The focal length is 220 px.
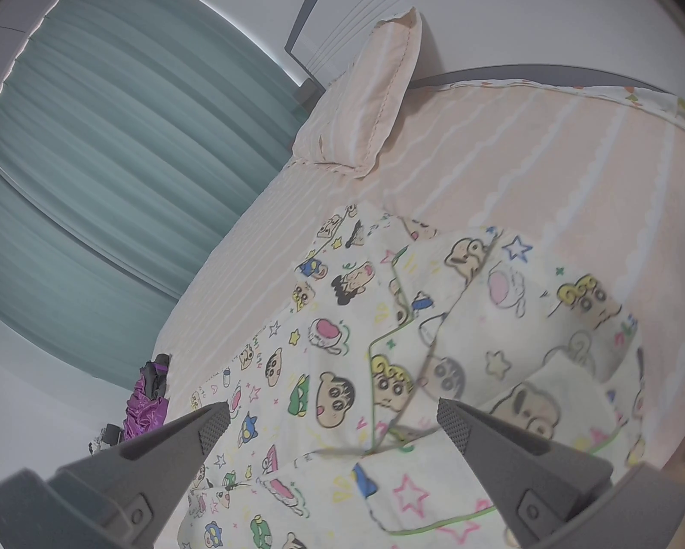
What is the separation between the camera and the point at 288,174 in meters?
0.89

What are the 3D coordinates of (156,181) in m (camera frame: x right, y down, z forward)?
(-1.181, -0.630, 1.108)

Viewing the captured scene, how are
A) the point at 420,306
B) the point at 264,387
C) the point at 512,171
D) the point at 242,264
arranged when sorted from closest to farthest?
the point at 420,306
the point at 512,171
the point at 264,387
the point at 242,264

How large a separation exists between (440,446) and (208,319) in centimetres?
69.4

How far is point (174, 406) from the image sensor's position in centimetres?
46.5

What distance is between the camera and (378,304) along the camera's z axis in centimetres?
23.1

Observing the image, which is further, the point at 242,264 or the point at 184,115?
the point at 184,115

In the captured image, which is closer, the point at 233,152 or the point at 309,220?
the point at 309,220

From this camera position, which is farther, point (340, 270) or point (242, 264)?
point (242, 264)

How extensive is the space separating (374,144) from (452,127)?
164 millimetres

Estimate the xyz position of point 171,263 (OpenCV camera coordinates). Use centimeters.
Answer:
(-125.3, -10.5, 136.8)

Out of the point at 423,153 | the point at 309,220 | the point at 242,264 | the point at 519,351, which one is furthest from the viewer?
the point at 242,264

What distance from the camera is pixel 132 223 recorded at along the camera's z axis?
113.1 centimetres

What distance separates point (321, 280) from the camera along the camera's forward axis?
303 mm

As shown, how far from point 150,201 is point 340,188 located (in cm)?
146.4

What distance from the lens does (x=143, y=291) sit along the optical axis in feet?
4.39

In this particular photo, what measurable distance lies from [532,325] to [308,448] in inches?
8.66

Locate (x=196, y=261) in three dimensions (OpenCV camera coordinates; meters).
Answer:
(-1.071, -0.112, 1.446)

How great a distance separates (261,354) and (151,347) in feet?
6.82

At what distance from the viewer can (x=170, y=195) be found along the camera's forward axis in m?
1.19

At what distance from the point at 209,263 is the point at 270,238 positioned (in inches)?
29.30

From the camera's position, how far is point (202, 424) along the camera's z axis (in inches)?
2.39

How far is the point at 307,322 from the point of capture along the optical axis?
0.28 metres
